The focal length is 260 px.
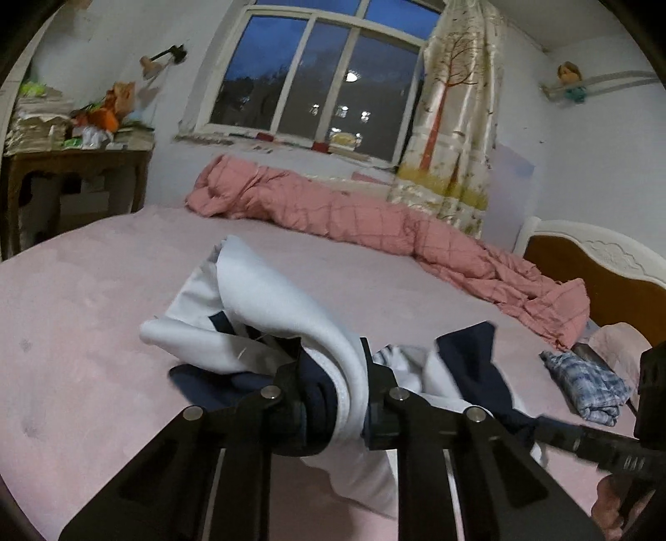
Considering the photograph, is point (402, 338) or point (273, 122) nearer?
point (402, 338)

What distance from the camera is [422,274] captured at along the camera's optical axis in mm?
872

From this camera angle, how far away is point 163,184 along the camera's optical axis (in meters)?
1.144

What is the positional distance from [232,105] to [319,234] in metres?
1.035

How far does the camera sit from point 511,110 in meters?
1.066

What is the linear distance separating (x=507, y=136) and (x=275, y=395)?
1800mm

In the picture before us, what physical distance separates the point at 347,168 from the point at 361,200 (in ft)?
1.035

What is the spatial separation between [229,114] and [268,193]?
0.810 metres

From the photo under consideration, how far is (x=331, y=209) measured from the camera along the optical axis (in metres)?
0.950

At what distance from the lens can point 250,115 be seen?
47.49 inches

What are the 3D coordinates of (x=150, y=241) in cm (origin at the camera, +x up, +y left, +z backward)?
(8.8, 43.4, -49.9)

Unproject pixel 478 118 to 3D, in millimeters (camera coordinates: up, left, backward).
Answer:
(832, -771, -978)

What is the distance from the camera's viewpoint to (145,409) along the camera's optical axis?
6.39 inches

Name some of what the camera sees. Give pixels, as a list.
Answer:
- pink bed (83, 316)

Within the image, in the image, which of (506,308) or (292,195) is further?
(292,195)

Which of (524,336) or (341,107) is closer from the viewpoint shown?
(524,336)

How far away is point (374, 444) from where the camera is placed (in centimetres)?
6.9

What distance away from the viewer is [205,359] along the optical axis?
0.498 feet
